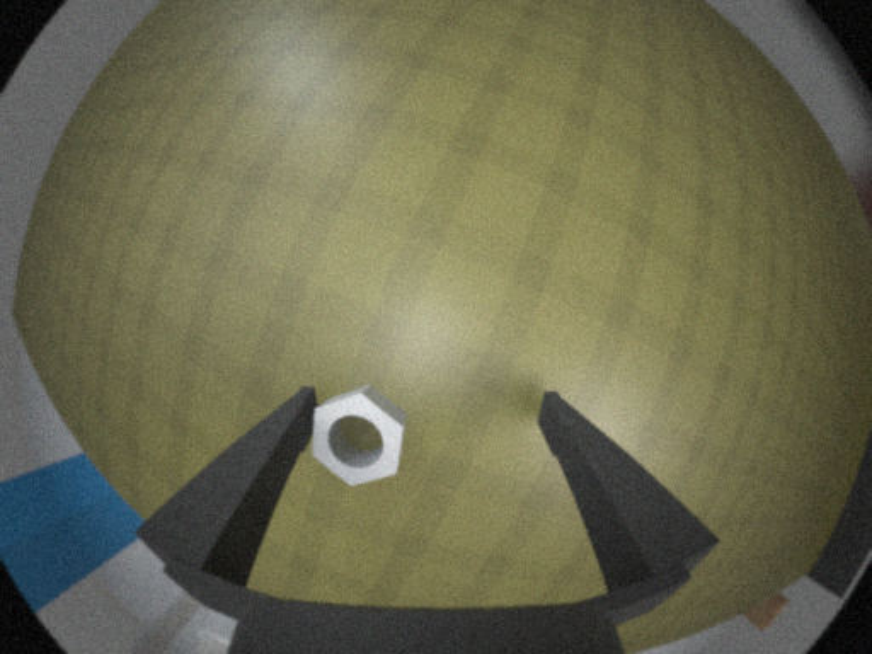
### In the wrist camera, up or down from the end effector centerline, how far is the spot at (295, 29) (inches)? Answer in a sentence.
From the hand camera's perspective, the spot at (295, 29) is offset from the gripper centerline by 10 inches up.

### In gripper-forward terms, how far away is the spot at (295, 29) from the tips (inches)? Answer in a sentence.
The approach depth from the fingertips to the spot at (295, 29) is about 4 inches.

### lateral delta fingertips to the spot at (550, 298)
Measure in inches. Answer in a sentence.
Centering the tool tip on the spot at (550, 298) calls for a sideways translation of 2 inches to the right.

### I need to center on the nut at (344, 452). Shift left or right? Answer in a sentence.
Compared with the jaws, the nut at (344, 452) is off to the left.

